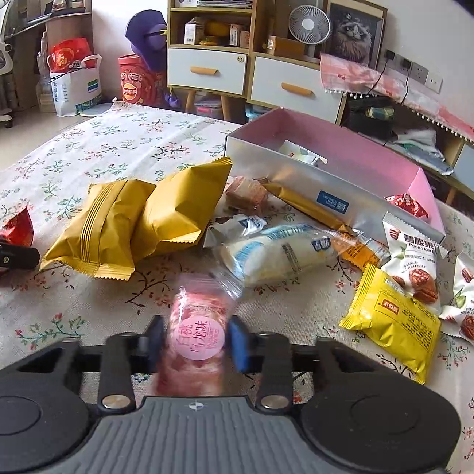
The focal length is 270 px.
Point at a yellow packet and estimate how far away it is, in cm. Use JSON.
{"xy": [395, 321], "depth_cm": 14.6}
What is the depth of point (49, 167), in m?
0.32
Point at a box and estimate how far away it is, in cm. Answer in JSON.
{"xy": [361, 173], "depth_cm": 33.3}
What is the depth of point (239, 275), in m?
0.17
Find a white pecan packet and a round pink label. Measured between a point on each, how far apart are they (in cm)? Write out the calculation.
White pecan packet: pixel (411, 265), depth ≈ 17.2 cm
Round pink label: pixel (199, 338), depth ≈ 12.5 cm
Difference in the image plane ≈ 17.9 cm
Depth difference = 17.2 - 12.5 = 4.7 cm
Total distance = √(difference in the image plane² + depth difference²) = √(17.9² + 4.7²) = 18.5 cm
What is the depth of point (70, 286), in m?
0.19
